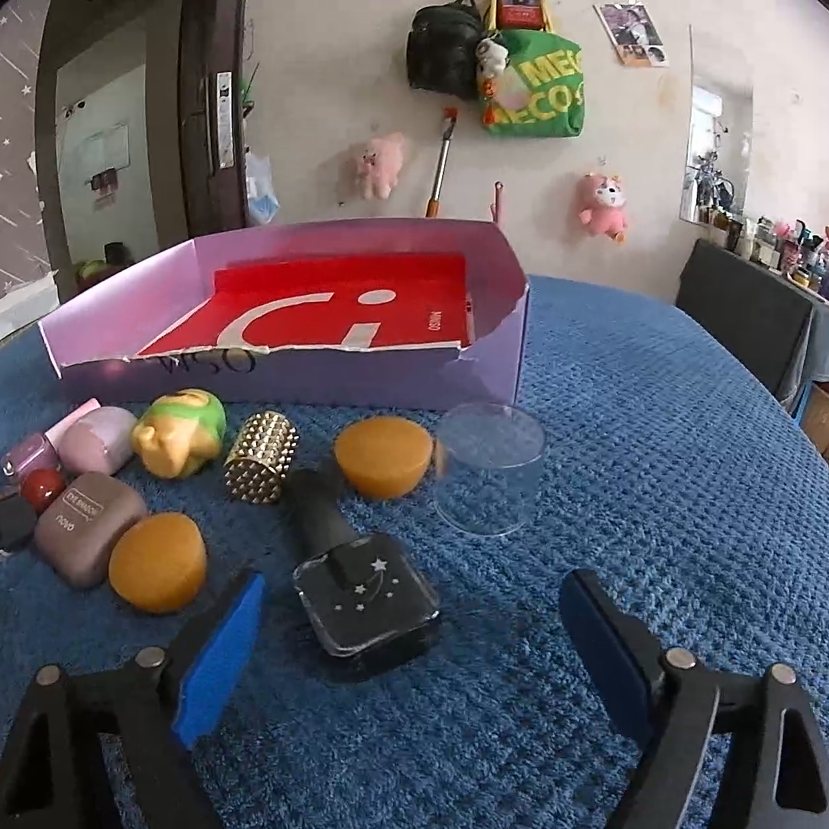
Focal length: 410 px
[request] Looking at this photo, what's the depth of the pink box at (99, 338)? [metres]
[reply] Approximately 0.246 m.
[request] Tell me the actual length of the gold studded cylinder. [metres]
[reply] Approximately 0.038 m.
